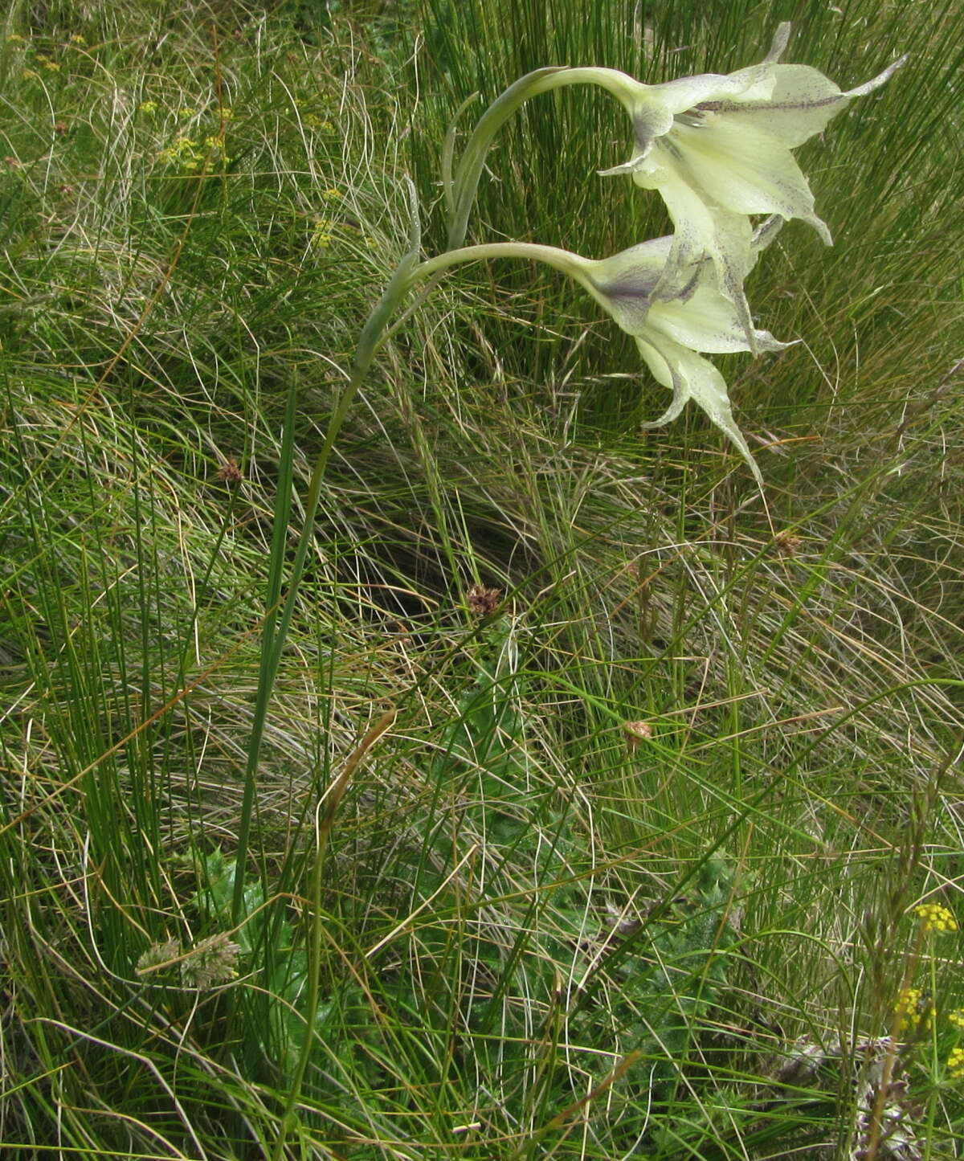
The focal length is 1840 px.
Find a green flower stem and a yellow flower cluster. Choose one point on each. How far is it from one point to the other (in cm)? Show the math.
Green flower stem: pixel (315, 492), depth ~ 50.4 cm
Yellow flower cluster: pixel (190, 153), depth ~ 100.9 cm
Offset in the image plane ~ 24.0 cm
Depth offset = 100.9 - 50.4 = 50.5 cm
Total distance = sqrt(offset in the image plane**2 + depth offset**2) = sqrt(24.0**2 + 50.5**2) = 55.9 cm
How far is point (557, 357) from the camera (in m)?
1.010
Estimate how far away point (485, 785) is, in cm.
71.4
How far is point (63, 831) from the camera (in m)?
0.618
